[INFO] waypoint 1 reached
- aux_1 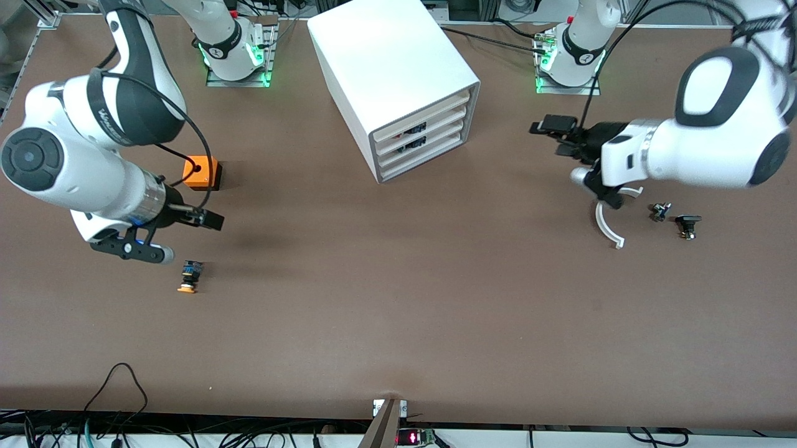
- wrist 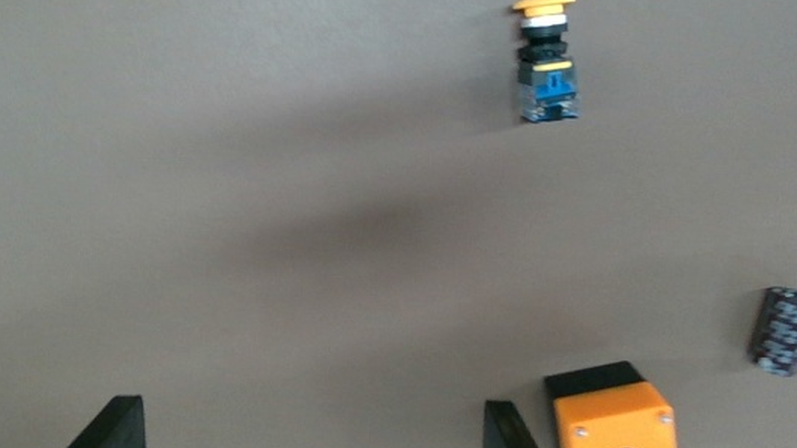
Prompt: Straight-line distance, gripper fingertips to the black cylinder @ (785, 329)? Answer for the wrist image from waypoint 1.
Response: 0.429 metres

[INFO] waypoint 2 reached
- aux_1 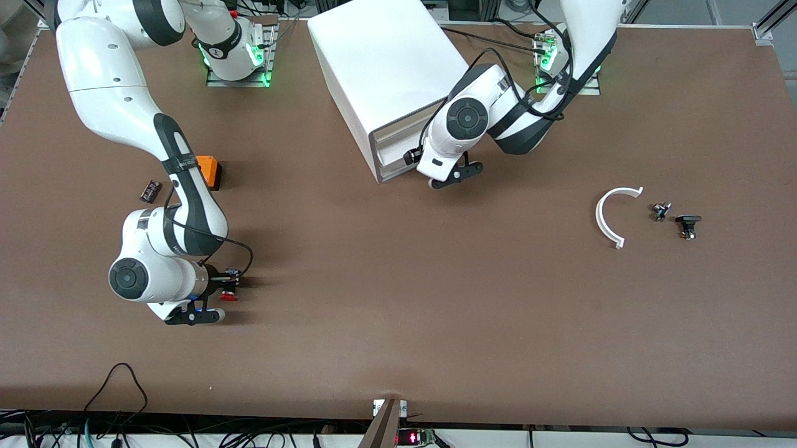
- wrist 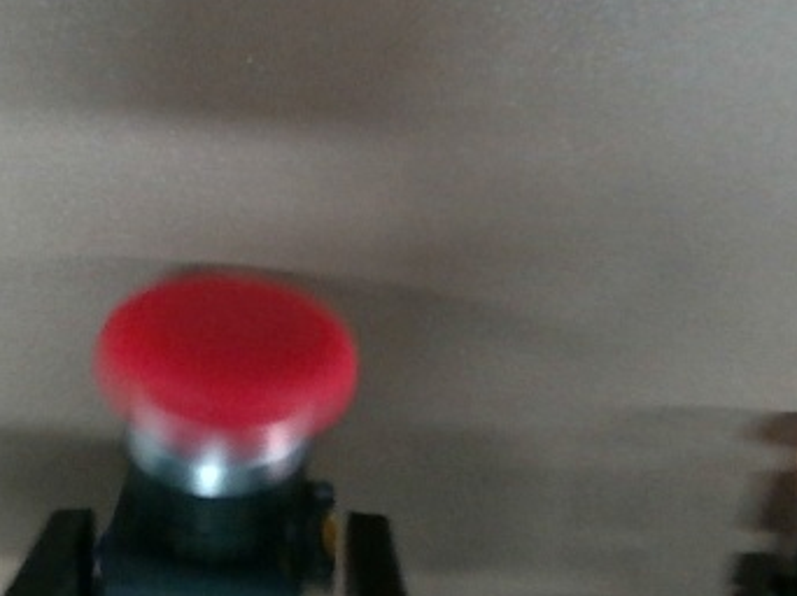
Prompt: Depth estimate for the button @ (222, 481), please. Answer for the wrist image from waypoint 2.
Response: 0.132 metres

